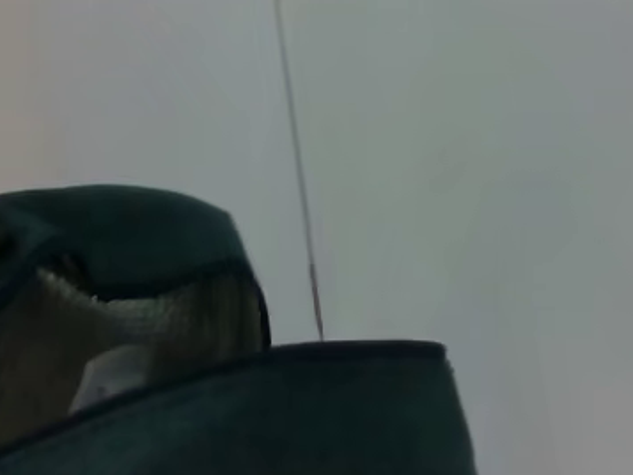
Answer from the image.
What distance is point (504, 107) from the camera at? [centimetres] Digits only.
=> 57.8
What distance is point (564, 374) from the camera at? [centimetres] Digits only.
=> 58.4
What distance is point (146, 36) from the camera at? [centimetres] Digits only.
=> 84.0
